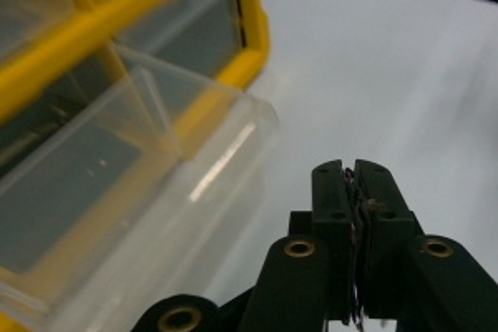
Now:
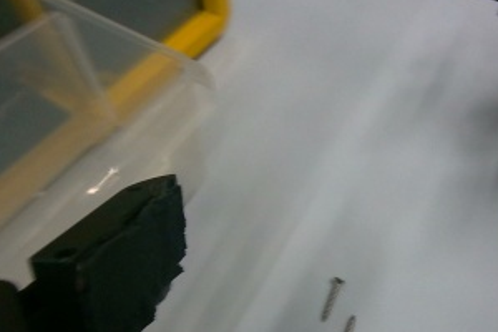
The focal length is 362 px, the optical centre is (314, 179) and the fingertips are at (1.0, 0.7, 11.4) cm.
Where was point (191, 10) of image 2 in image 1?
[237, 49]
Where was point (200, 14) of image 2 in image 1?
[244, 51]
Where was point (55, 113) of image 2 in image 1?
[128, 151]
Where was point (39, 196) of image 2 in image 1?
[120, 225]
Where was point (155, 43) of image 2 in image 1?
[216, 85]
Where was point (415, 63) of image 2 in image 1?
[447, 76]
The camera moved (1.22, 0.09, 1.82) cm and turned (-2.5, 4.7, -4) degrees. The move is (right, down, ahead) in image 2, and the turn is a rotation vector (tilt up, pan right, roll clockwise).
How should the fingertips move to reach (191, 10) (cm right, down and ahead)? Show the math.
Same point in image 1: (237, 49)
Lens distortion: small
With the camera's turn undone = (237, 49) rotated by (2.5, -4.7, 4) degrees = (214, 22)
Disparity in x = 214 − 191 = 23 px
Pixels from centre = 214 − 314 = -100 px
Depth = (focal length × move right − pixels from centre × move ahead) / disparity = (362 × 1.22 − (-100) × 1.82) / 23 = (441.64 − (-182)) / 23 = 623.64 / 23 = 27.1 cm
Right of the camera = (x − centre x) × depth / focal length = (191 − 314) × 27.1 / 362 = -9.2 cm
Down from the camera = (y − centre y) × depth / focal length = (10 − 179) × 27.1 / 362 = -12.7 cm
From the fingertips = (right, down, depth) − fingertips = (-9.2, -12.7, 27.1) − (1.0, 0.7, 11.4) = (-10.2, -13.4, 15.7) cm
Between the fingers? no
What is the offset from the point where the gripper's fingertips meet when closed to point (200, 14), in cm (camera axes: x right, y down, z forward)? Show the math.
Same point in image 1: (244, 51)
Lens distortion: small, but the point shifts too little to triangulate reliably
Depth ≈ 27.9 cm
Right of the camera ≈ -8.9 cm
Down from the camera ≈ -12.9 cm
From the fingertips = (right, down, depth) − fingertips = (-8.9, -12.9, 27.9) − (1.0, 0.7, 11.4) = (-9.9, -13.6, 16.5) cm
Between the fingers? no
